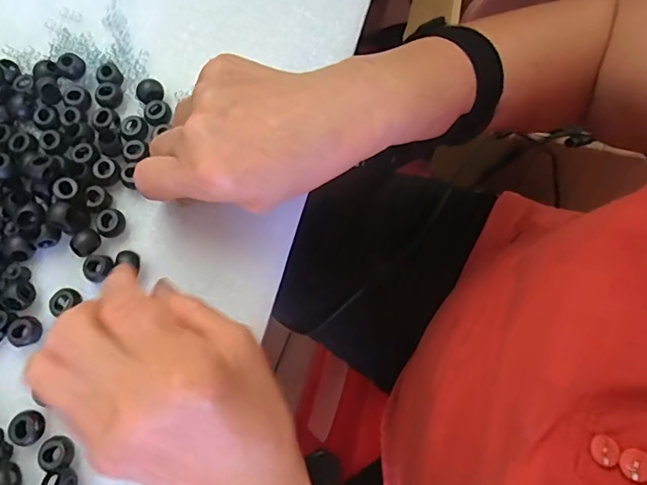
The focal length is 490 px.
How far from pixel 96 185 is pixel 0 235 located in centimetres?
6.4

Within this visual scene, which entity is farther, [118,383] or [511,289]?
[511,289]

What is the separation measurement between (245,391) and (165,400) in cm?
3.9

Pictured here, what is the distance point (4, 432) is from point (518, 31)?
15.06 inches

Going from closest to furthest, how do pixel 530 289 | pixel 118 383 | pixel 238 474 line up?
pixel 118 383 < pixel 238 474 < pixel 530 289

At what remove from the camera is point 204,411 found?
0.667 feet

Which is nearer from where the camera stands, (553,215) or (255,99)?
(255,99)

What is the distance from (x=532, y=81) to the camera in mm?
299

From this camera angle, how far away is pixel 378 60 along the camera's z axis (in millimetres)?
265

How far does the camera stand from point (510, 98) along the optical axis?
304mm

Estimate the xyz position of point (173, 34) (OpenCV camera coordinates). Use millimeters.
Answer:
(-107, -148, 329)

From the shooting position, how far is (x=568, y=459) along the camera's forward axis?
24.5 centimetres

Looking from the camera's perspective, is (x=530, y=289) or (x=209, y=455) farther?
(x=530, y=289)

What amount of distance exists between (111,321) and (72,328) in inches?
0.79

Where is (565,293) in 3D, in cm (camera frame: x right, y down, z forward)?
(12.8, 2.6, 27.3)

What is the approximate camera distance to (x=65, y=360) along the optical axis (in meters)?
0.211

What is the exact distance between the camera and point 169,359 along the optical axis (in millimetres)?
203

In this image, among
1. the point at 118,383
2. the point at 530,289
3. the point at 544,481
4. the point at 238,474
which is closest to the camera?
the point at 118,383

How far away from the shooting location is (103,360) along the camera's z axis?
0.681ft

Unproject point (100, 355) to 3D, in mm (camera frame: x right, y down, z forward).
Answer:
(-96, 48, 209)

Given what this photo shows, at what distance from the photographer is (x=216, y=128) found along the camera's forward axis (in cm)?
23.5

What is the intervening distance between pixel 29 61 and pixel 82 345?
225mm

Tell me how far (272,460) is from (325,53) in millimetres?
252
